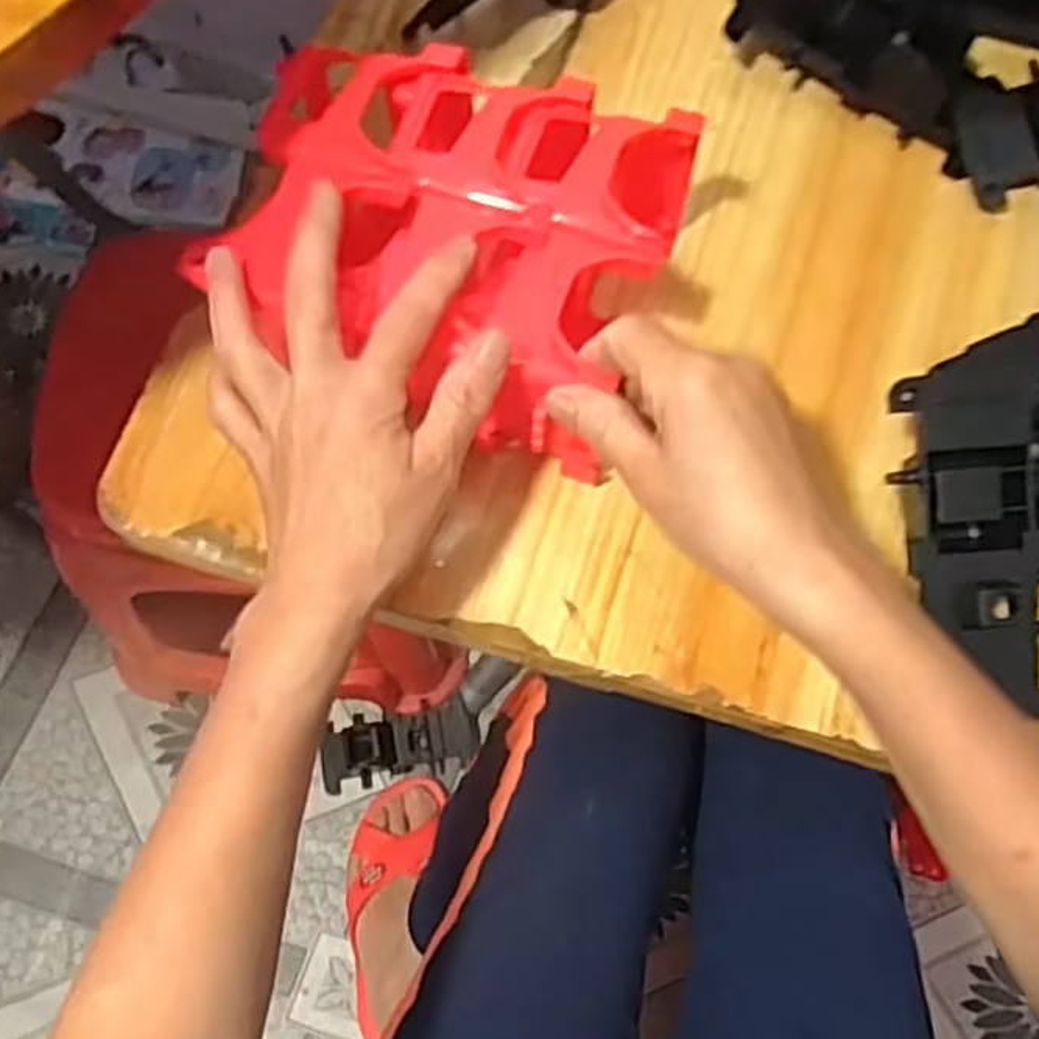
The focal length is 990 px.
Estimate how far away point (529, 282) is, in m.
0.405
